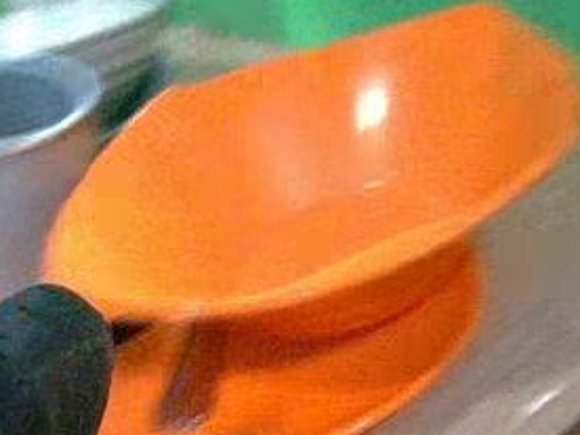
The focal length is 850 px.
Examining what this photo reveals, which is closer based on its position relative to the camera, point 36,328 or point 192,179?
point 36,328

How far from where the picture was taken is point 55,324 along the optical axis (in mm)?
89

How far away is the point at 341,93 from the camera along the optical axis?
351 mm

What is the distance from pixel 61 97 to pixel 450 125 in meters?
0.156

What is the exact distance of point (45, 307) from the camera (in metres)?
0.091

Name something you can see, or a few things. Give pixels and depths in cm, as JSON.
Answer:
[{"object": "orange bowl", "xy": [320, 169], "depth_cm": 35.1}]

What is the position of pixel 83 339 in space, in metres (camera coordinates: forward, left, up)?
(0.091, 0.022, -0.013)

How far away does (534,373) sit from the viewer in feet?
0.855

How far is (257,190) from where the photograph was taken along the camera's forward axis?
0.347 meters

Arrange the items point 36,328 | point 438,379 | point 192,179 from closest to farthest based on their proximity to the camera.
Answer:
point 36,328 → point 438,379 → point 192,179

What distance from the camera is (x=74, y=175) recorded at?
312mm

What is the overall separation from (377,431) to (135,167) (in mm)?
140

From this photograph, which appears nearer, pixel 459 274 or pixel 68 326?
pixel 68 326

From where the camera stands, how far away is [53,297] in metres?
0.094

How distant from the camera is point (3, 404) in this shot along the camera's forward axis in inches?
2.93

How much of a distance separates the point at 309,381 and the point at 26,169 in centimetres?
12.3

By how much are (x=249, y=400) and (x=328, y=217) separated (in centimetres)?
9.8

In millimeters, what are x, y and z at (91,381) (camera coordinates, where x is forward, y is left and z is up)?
(93, 22, -18)
